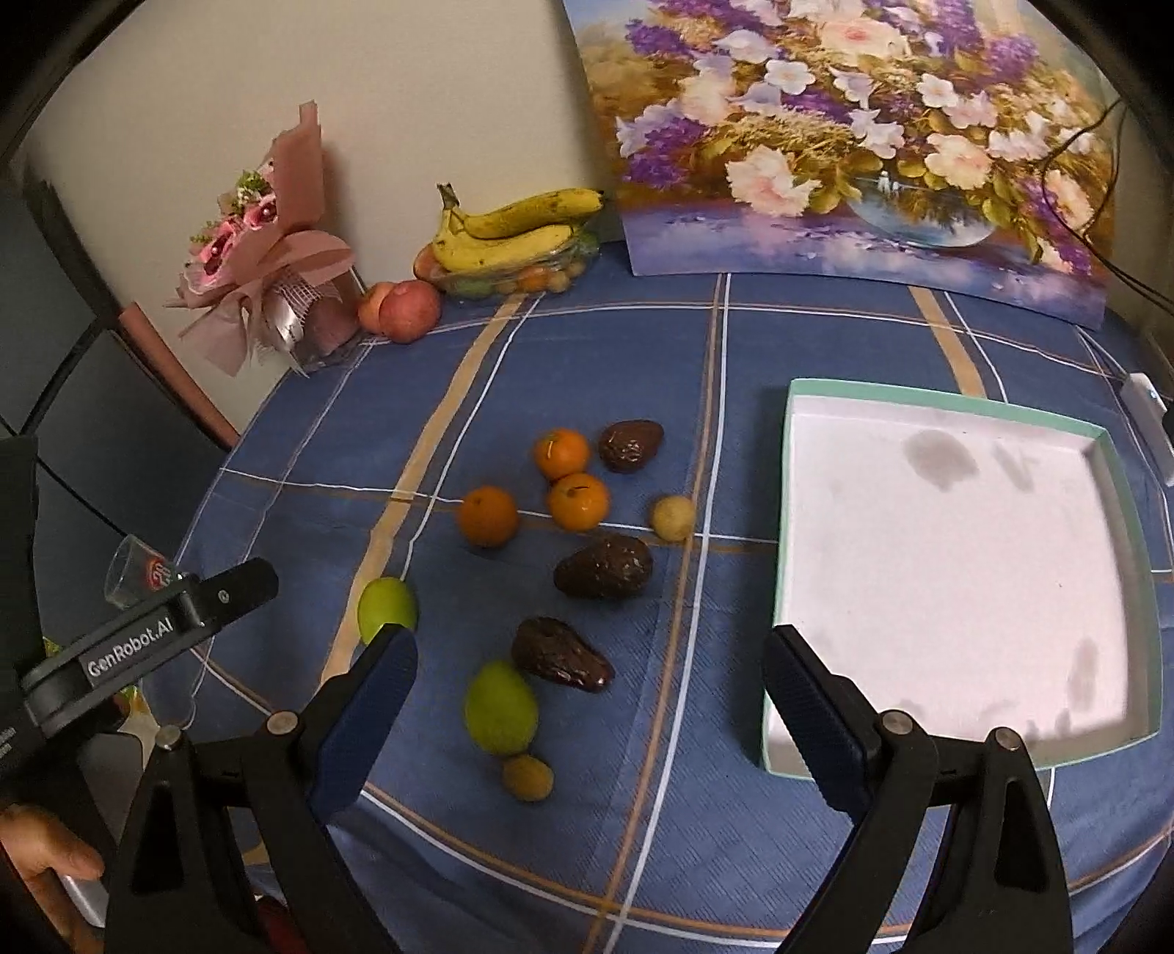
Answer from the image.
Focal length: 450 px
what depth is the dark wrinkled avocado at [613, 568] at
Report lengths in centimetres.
23.1 centimetres.

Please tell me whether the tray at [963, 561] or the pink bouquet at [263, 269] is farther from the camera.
The pink bouquet.

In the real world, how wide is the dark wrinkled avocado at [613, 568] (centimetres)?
3.2 centimetres.

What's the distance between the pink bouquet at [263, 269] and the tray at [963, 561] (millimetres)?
657 millimetres.

